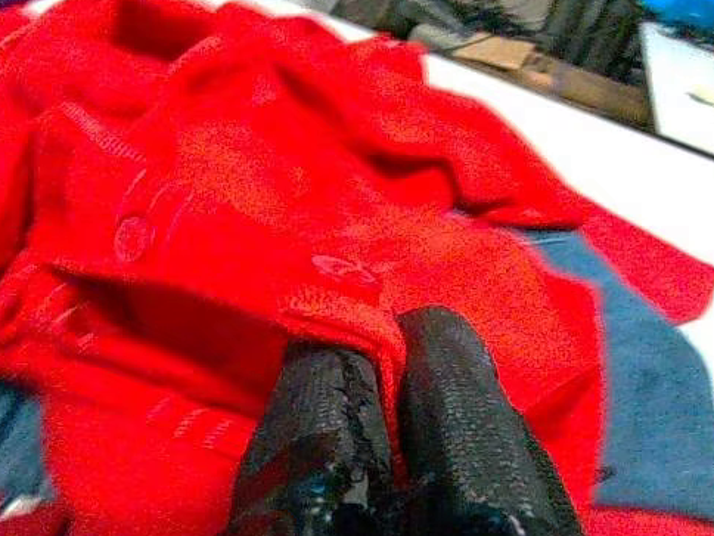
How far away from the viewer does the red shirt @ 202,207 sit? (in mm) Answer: I'd estimate 114 millimeters.
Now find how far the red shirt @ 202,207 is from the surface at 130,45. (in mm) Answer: Somewhere around 157 millimeters.
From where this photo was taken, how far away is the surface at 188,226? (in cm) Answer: Roughly 11.2 centimeters.
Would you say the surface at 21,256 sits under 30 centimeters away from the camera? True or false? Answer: true
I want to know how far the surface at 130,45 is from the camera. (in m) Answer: Somewhere near 0.236 meters.
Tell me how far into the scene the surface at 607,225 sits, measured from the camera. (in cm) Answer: Roughly 41.8 centimeters from the viewpoint.
